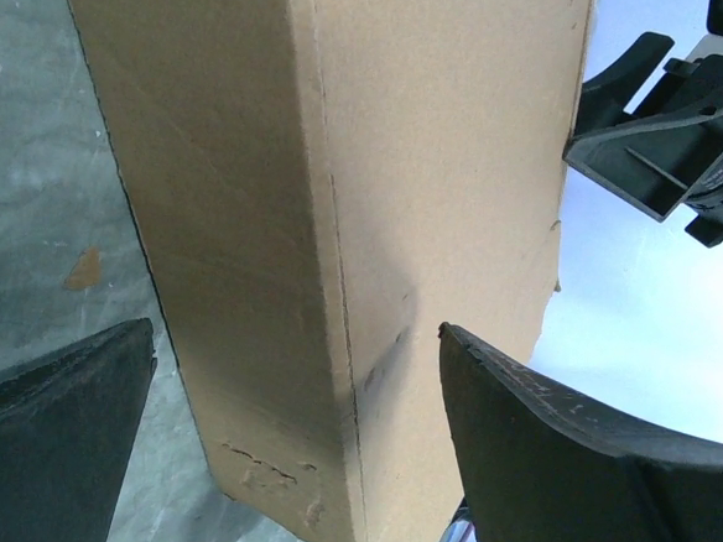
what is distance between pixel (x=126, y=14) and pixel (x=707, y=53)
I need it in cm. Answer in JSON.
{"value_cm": 39.7}
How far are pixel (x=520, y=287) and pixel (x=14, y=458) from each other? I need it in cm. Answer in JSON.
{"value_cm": 25.5}
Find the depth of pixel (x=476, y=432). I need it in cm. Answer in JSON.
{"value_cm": 11.7}
